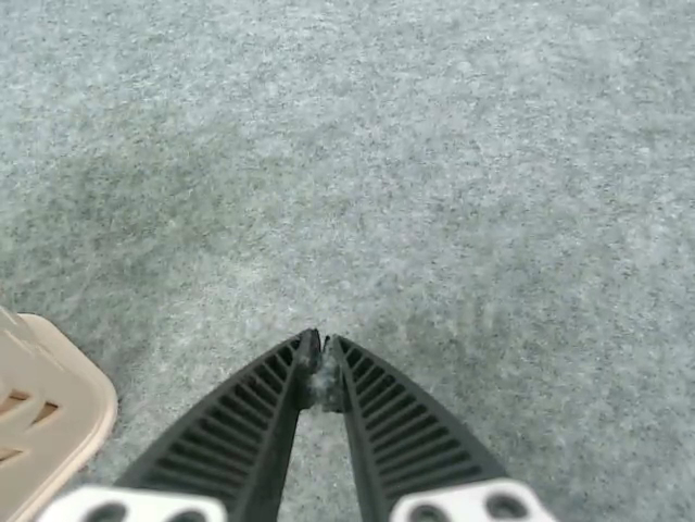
Prompt: Identify the one closer to the camera: the surface at (619, 177) or the surface at (492, 485).
Response: The surface at (492, 485) sits closer.

Prompt: Compare the surface at (415, 48) with the surface at (151, 467): which one is closer to the camera?
Response: The nearer one is the surface at (151, 467).

Prompt: Find the distance between the surface at (196, 84) and the camera. Answer in mm. Roughly is fine.
Response: About 254 millimeters.

Prompt: Given 300 millimeters, is the surface at (444, 161) nearer the camera than that?
Response: yes

Prompt: I need to know: is the surface at (237, 151) over 340 millimeters from the camera?
Response: no

Prompt: Based on this photo, what's the distance between the surface at (444, 161) and the surface at (492, 485)? Answer in mm. Roughly is fine.
Response: I'd say 169 millimeters.

Prompt: Say how far the surface at (196, 84) is from the surface at (415, 48). Answer in mm. Roughly is fine.
Response: About 116 millimeters.

